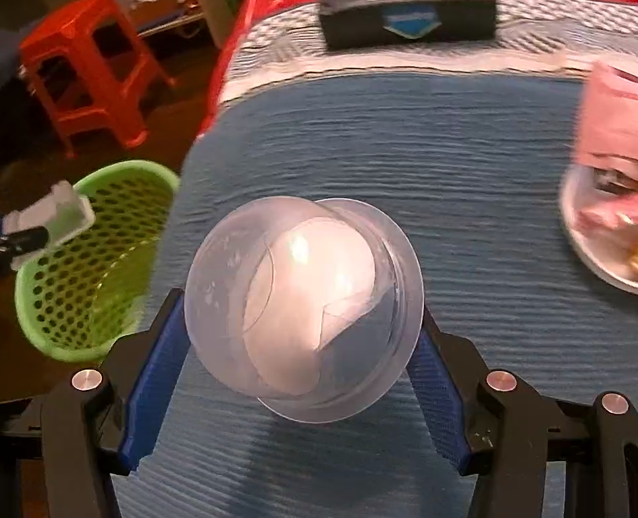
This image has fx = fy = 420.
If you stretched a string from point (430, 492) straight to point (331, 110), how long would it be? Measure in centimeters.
About 26.4 cm.
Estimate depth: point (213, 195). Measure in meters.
About 0.316 m.
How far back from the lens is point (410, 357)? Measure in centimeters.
About 10.4 cm.
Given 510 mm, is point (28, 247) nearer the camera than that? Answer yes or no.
Yes.
